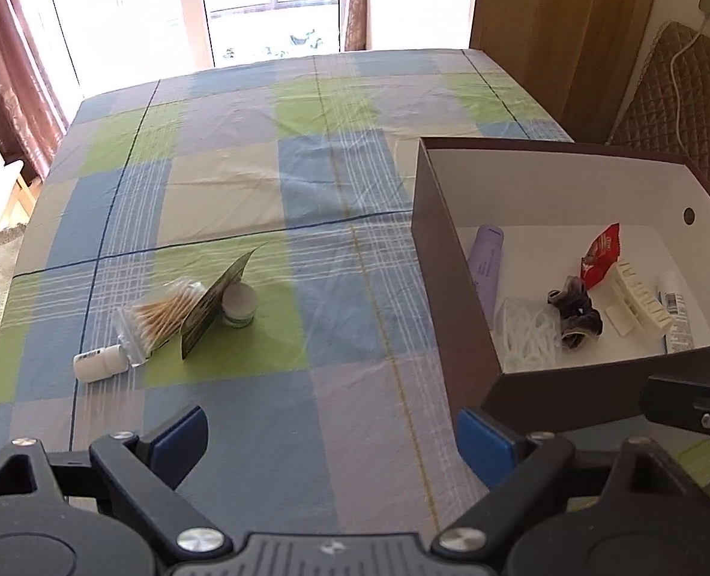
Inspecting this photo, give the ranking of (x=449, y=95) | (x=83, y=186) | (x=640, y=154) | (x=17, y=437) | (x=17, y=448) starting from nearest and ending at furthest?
(x=17, y=448)
(x=17, y=437)
(x=640, y=154)
(x=83, y=186)
(x=449, y=95)

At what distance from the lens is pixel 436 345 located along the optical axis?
15.07 inches

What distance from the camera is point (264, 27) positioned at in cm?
224.5

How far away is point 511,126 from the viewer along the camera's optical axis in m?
0.61

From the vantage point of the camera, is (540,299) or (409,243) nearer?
(540,299)

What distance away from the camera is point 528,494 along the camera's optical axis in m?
0.07

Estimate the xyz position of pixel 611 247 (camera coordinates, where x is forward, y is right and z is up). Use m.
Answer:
(0.386, 0.252, 0.042)

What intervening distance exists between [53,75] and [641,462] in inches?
74.89

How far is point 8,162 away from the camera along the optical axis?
3.968 ft

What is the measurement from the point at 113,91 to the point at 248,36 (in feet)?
6.26

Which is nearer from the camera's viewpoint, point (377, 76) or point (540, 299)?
point (540, 299)

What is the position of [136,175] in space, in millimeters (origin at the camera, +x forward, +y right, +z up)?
(529, -286, 152)

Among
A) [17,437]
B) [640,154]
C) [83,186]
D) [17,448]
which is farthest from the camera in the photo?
[83,186]

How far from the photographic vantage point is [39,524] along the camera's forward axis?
5.2 cm

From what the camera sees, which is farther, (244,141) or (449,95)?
(449,95)

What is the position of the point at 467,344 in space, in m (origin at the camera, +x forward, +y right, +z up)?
(0.288, 0.074, -0.037)

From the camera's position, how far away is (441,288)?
0.35 meters

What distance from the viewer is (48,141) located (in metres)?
1.33

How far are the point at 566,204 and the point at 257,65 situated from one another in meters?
0.58

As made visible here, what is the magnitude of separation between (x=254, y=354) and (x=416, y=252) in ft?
0.63

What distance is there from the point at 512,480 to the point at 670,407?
0.349 ft

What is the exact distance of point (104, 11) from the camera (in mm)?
1358

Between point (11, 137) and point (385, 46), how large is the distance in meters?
1.36
